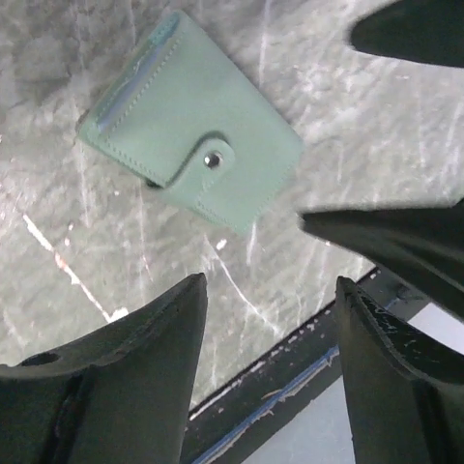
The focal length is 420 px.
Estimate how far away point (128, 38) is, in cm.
19.4
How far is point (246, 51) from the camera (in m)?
0.23
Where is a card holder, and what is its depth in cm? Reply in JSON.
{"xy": [181, 121], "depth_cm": 20.5}
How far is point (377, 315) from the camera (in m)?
0.10
